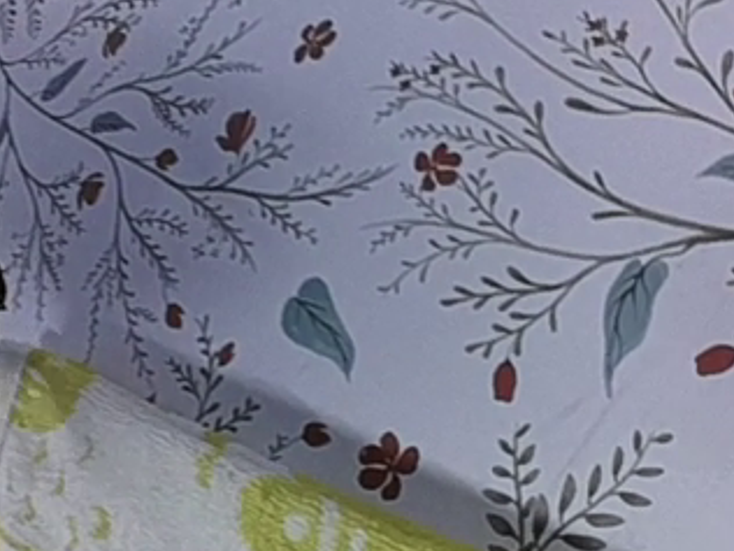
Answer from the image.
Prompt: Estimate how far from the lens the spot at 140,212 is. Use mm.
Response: Approx. 275 mm

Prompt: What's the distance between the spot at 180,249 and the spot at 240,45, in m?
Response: Approx. 0.08 m

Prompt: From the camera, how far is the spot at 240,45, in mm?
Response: Approx. 277 mm

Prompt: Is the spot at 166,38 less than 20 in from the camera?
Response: Yes

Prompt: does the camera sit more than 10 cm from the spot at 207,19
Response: Yes

